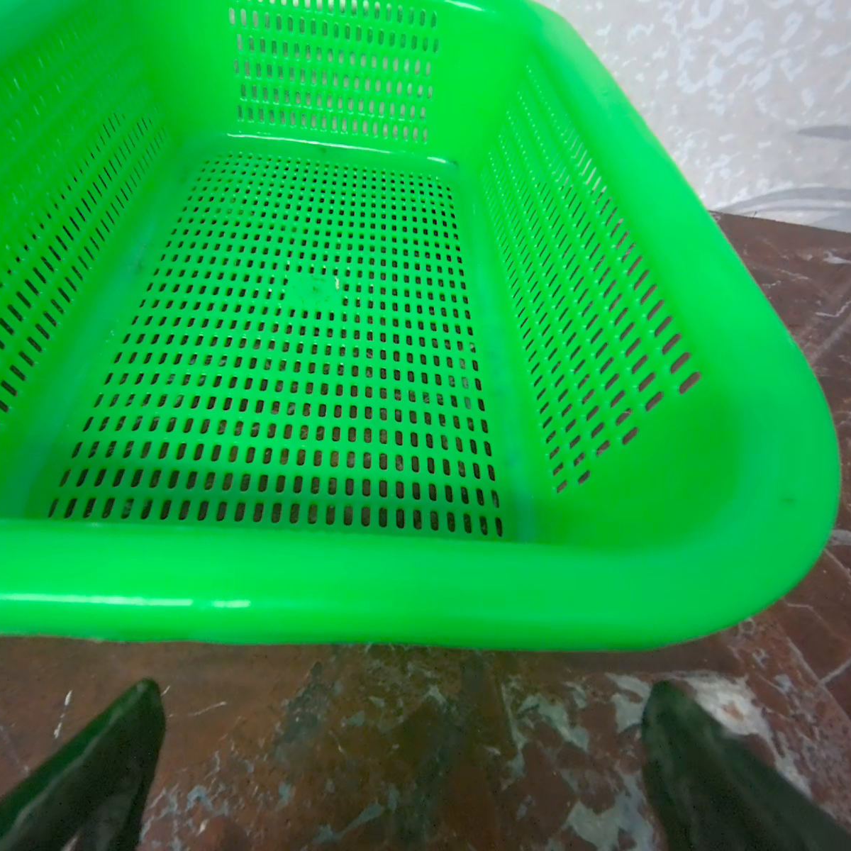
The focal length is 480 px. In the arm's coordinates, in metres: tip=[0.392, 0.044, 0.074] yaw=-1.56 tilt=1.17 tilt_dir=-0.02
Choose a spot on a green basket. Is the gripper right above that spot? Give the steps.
Green basket: pixel (256, 320)
Going straight down, the gripper lands at: (392, 702)
Gap right in the image ≈ -0.063 m
Gap up in the image ≈ 0.169 m
Image right, in the arm's axes = (cos(yaw), sin(yaw)) = (cos(-1.56), sin(-1.56)) = (0.011, -1.000)
Image up, in the arm's axes = (-sin(yaw), cos(yaw)) = (1.000, 0.011)
Move = gap right · image right + gap up · image up = -0.063 · (0.011, -1.000) + 0.169 · (1.000, 0.011) = (0.168, 0.065) m
Goal = tip + move = (0.392, 0.044) + (0.168, 0.065) = (0.560, 0.109) m
Length of the move = √(0.168² + 0.065²) = 0.180 m
Lined up (within 0.02 m)? 0.180 ≥ 0.02, so no
